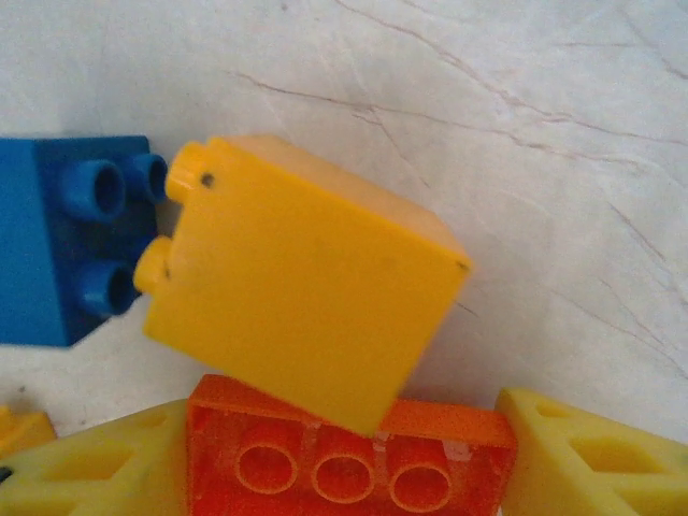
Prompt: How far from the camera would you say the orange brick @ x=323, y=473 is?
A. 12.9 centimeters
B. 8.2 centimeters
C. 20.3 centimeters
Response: B.

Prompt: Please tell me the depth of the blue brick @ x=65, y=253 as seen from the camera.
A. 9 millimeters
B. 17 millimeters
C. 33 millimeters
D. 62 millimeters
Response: D.

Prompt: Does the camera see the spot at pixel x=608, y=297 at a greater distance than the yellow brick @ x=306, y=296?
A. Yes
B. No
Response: A.

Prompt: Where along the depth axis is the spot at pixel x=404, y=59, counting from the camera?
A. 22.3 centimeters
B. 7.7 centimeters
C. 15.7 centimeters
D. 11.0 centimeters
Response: B.

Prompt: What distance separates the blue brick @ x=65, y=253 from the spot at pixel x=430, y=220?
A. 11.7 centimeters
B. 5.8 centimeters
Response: B.

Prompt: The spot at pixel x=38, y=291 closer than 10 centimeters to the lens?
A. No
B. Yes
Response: B.

